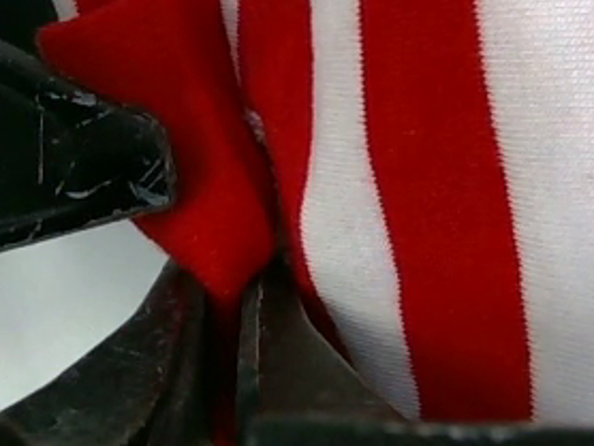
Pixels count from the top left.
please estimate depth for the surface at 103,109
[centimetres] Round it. 11 centimetres
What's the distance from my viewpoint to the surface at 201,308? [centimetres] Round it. 11 centimetres
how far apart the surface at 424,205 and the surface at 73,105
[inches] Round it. 2 inches
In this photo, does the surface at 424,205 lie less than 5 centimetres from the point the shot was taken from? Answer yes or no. No
